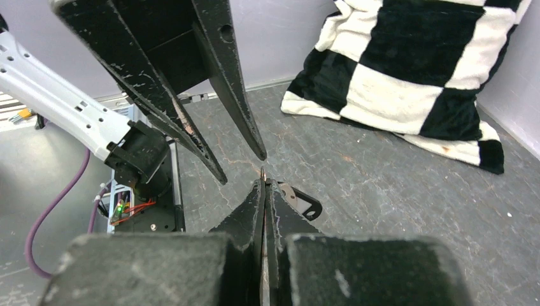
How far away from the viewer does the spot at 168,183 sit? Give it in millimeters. 507
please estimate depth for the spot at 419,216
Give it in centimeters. 47.7
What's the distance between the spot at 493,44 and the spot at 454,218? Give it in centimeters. 30.7
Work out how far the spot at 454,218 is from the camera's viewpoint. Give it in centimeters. 47.4
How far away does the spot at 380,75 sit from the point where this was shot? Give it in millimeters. 521
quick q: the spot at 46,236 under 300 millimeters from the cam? no
